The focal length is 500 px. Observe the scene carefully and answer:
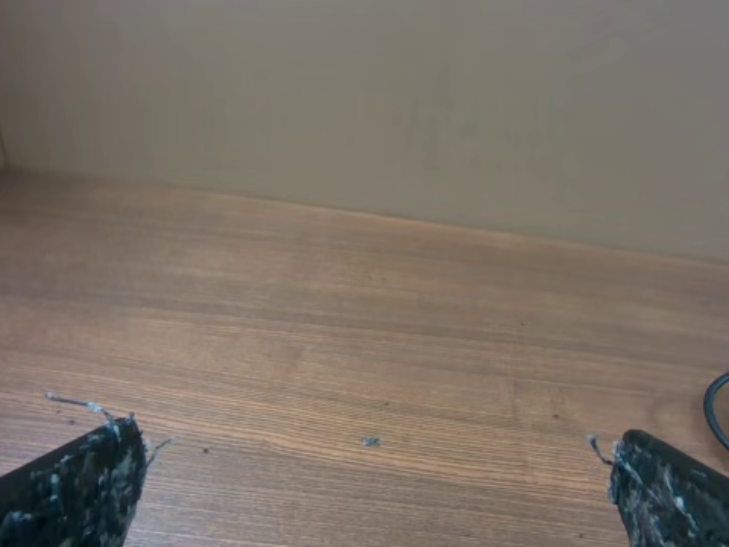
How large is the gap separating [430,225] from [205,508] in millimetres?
429

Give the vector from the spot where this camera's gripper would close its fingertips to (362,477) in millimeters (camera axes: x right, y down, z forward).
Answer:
(-5, 86, 194)

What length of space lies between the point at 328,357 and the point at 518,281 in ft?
0.77

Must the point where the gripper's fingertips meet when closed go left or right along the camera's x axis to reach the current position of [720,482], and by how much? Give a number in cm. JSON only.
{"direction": "right", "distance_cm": 4.9}

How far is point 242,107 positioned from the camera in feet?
1.96

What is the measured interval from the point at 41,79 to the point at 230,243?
336mm

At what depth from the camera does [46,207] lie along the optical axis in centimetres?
56.6

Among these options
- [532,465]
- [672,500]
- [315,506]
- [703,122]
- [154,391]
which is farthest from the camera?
[703,122]

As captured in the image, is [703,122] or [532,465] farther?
[703,122]

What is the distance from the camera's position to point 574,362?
39.9 cm

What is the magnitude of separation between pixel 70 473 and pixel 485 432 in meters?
0.29

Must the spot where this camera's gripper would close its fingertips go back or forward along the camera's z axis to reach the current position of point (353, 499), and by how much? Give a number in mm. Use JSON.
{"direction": "forward", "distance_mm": 182}

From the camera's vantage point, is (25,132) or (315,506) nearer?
(315,506)

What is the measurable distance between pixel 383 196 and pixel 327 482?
405 millimetres

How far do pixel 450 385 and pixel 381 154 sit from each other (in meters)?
0.33

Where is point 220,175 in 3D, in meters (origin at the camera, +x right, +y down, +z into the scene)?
(-0.184, -0.126, 0.641)

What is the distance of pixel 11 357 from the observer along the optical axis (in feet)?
1.16

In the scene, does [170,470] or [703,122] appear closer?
[170,470]

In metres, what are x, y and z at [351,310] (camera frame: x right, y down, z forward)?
(-0.011, 0.033, 0.438)

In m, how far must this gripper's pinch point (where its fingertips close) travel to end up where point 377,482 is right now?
0.21

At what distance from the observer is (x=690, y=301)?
500mm

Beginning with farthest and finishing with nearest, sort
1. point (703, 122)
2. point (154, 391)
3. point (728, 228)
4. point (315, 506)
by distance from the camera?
point (728, 228) → point (703, 122) → point (154, 391) → point (315, 506)

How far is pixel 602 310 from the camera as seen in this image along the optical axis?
0.47m

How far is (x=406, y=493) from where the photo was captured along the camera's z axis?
0.28m

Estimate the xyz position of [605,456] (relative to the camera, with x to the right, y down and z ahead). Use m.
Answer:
(0.159, 0.121, 0.316)

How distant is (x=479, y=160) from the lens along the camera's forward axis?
584 mm

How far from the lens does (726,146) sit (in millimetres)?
535
